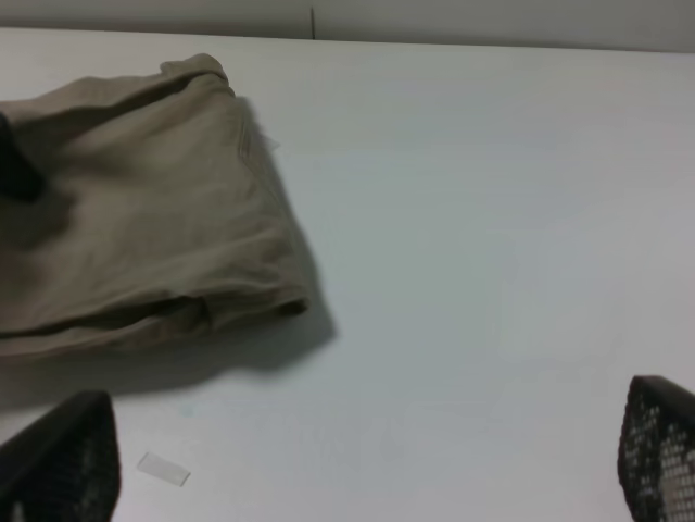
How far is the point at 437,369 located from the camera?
434 mm

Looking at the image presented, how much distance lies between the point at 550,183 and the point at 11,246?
15.95 inches

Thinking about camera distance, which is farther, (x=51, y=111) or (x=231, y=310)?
(x=51, y=111)

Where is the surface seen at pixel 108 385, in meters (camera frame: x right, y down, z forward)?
(-0.153, 0.078, 0.423)

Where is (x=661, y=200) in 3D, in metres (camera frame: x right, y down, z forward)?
(0.249, -0.049, 0.534)

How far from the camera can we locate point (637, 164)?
0.559 metres

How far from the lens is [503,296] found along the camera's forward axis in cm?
47.1

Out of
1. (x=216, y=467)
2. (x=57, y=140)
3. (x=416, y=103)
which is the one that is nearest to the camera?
(x=216, y=467)

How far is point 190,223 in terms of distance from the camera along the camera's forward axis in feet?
1.467

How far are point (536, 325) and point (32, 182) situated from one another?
36.4 cm

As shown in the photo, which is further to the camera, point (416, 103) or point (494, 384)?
point (416, 103)

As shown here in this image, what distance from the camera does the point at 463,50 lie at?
0.662m

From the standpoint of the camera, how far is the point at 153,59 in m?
0.643

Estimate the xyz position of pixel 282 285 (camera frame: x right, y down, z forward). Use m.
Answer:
(-0.043, 0.015, 0.421)

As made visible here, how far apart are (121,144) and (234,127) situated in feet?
0.280

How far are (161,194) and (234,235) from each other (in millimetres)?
78

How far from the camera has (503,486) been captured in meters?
0.385

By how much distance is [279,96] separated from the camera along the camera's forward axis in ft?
2.008

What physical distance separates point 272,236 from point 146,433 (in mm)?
142

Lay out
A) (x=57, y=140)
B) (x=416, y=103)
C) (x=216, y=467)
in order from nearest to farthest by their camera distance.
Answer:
(x=216, y=467) → (x=57, y=140) → (x=416, y=103)

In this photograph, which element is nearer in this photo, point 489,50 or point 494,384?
point 494,384

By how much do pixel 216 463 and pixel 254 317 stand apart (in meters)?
0.103

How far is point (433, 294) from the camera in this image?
0.472 meters
